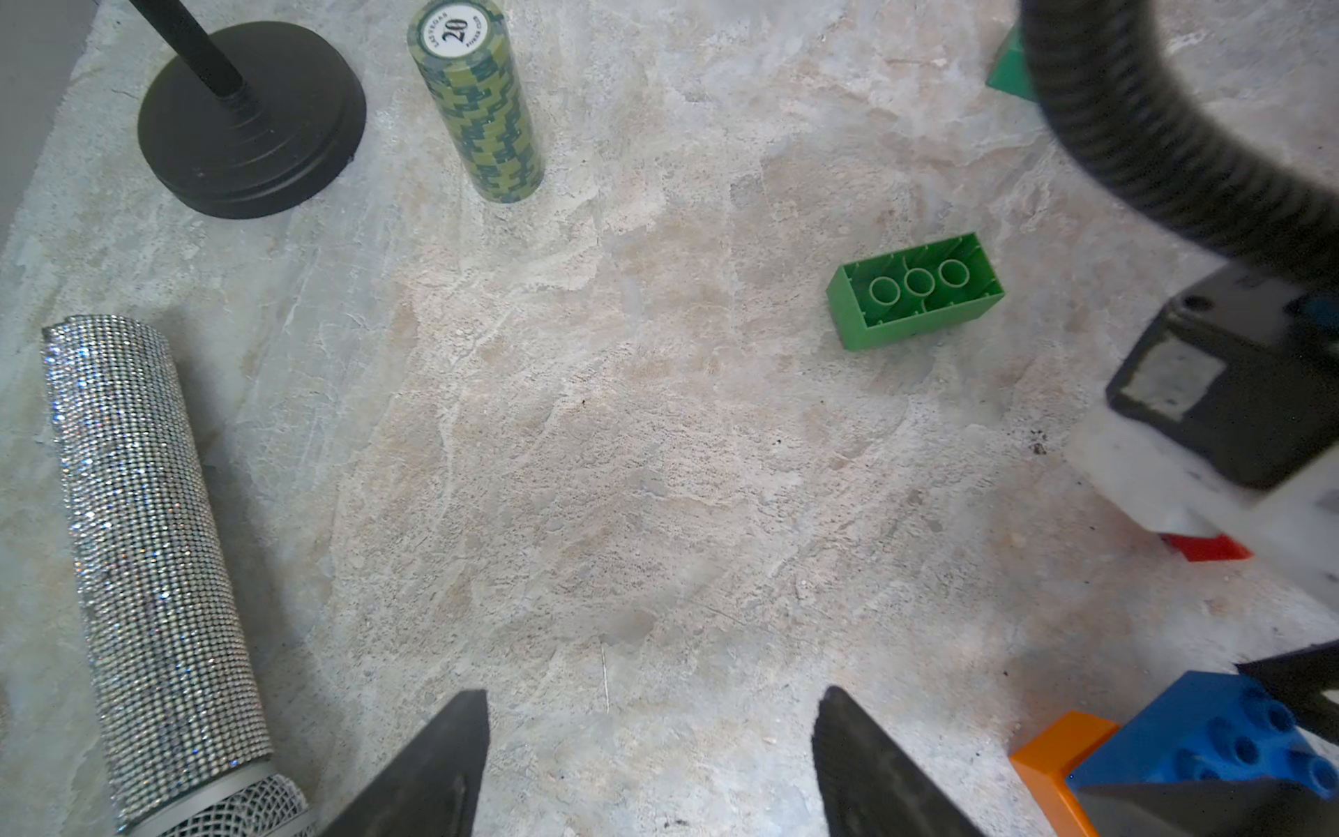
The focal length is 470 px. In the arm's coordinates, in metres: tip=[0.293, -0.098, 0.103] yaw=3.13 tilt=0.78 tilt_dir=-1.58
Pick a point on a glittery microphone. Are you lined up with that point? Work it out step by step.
Glittery microphone: at (192, 777)
Where the gripper would land if it went straight down: (653, 653)
Gap right in the image ≈ -0.141 m
Gap up in the image ≈ -0.029 m
Image right, in the arm's axes = (cos(yaw), sin(yaw)) = (cos(3.13), sin(3.13)) = (-1.000, 0.012)
Image up, in the arm's axes = (-sin(yaw), cos(yaw)) = (-0.012, -1.000)
Move = gap right · image right + gap up · image up = -0.141 · (-1.000, 0.012) + (-0.029) · (-0.012, -1.000) = (0.141, 0.027) m
New position = tip + move = (0.293, -0.098) + (0.141, 0.027) = (0.434, -0.071) m
Distance to move = √(0.141² + 0.027²) = 0.144 m
Lined up (within 0.02 m)? 0.144 ≥ 0.02, so no
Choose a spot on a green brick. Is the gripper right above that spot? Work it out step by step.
Green brick: at (899, 294)
Where the gripper would land if it went straight down: (653, 653)
Gap right in the image ≈ 0.108 m
Gap up in the image ≈ 0.135 m
Image right, in the arm's axes = (cos(yaw), sin(yaw)) = (cos(3.13), sin(3.13)) = (-1.000, 0.012)
Image up, in the arm's axes = (-sin(yaw), cos(yaw)) = (-0.012, -1.000)
Move = gap right · image right + gap up · image up = 0.108 · (-1.000, 0.012) + 0.135 · (-0.012, -1.000) = (-0.110, -0.134) m
New position = tip + move = (0.293, -0.098) + (-0.110, -0.134) = (0.183, -0.232) m
Distance to move = √((-0.110)² + (-0.134)²) = 0.173 m
Lined up (within 0.02 m)? 0.173 ≥ 0.02, so no
